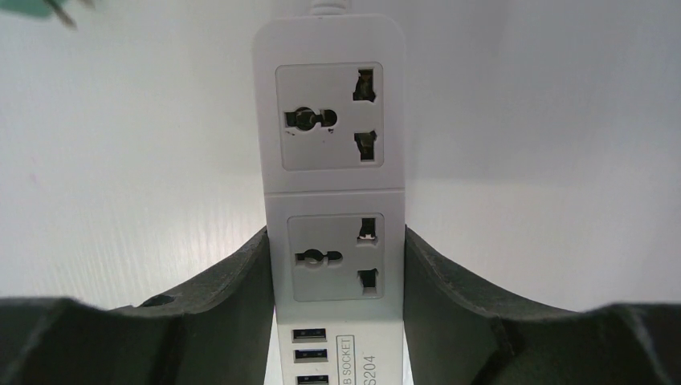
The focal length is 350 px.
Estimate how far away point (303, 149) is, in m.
0.11
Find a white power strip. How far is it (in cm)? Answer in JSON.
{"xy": [327, 58], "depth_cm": 10.4}
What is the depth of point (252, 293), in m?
0.10
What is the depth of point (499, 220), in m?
0.18
